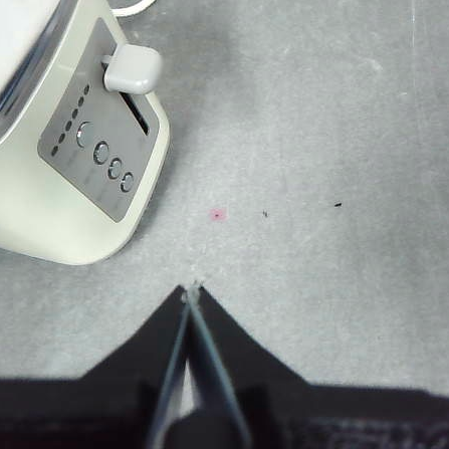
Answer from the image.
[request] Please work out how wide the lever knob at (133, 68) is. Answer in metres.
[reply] Maybe 0.029 m.
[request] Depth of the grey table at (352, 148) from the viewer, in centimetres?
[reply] Close to 34.3 cm.
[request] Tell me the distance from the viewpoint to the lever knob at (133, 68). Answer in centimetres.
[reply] Roughly 24.2 cm.
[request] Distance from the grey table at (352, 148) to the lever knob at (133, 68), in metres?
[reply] They're about 0.184 m apart.
